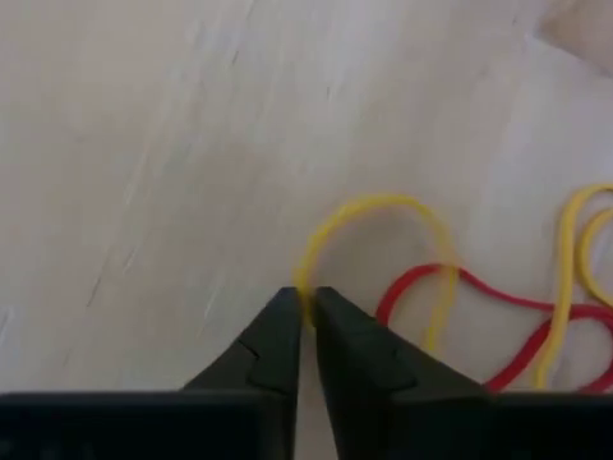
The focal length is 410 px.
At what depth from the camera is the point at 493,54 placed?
92 millimetres

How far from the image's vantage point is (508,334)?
100 millimetres

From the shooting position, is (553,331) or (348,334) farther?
(553,331)

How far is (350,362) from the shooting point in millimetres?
72

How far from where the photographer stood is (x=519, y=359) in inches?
3.98

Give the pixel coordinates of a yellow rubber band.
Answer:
(355,206)

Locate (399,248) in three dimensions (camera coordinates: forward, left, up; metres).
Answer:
(0.093, -0.020, -0.004)

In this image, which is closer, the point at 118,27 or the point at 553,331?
the point at 118,27

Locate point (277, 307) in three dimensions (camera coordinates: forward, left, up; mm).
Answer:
(88, 6, -17)

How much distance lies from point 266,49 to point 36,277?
0.221ft

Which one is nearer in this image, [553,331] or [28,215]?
[28,215]

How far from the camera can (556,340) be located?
102mm

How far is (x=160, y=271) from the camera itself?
8.5 cm

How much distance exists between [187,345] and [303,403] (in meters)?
0.03

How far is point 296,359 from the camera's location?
6.9 cm

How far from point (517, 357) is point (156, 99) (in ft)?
0.33

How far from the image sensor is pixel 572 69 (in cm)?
9.5

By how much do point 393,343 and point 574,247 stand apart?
2.16 inches
